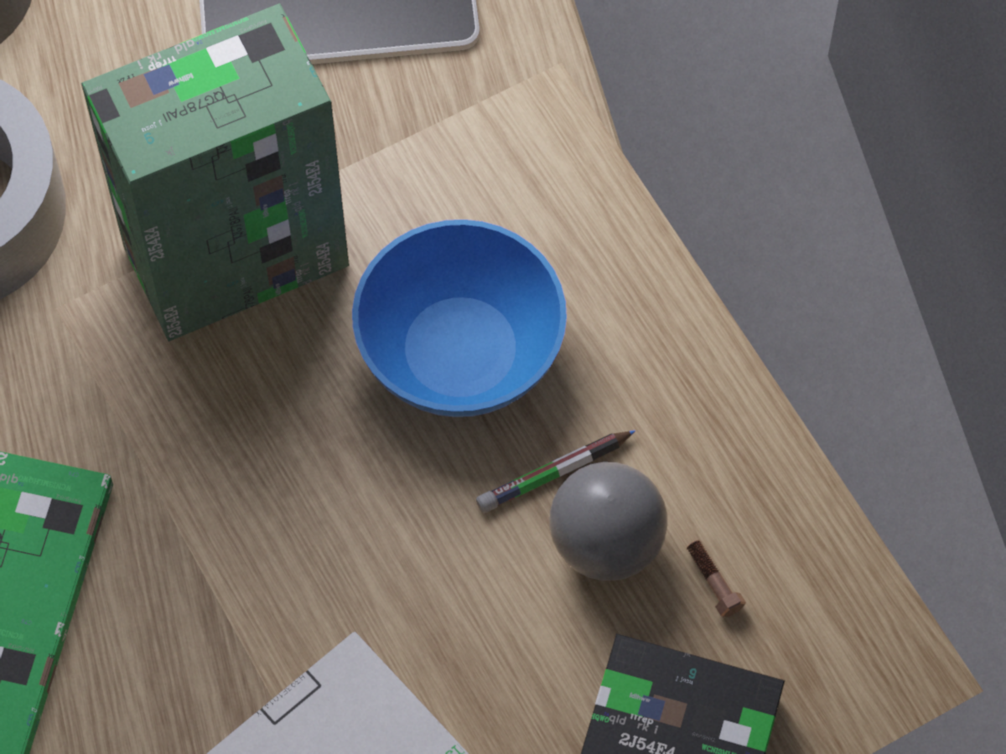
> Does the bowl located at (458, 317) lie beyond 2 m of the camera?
No.
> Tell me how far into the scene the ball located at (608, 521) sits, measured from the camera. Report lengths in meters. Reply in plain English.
It's 1.33 m away.
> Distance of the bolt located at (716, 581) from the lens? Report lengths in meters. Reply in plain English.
Looks like 1.37 m.
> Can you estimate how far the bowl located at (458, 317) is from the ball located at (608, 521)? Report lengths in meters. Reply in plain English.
Roughly 0.16 m.
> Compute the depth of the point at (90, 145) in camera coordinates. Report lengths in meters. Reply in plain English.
1.48 m.
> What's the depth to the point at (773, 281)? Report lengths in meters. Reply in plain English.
2.35 m from the camera.
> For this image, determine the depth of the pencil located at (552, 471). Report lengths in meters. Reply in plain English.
Roughly 1.39 m from the viewpoint.
